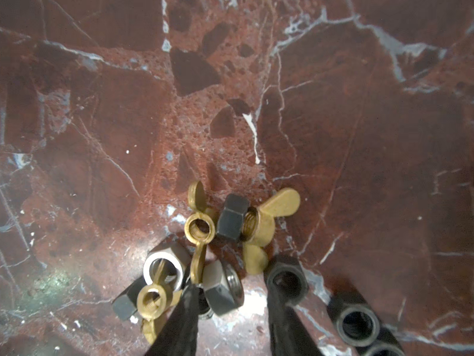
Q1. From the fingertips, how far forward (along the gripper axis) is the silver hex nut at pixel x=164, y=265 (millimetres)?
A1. It's 17 millimetres.

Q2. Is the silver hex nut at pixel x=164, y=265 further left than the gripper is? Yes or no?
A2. Yes.

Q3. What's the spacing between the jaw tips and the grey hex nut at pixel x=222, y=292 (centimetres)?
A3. It measures 0.5 centimetres.

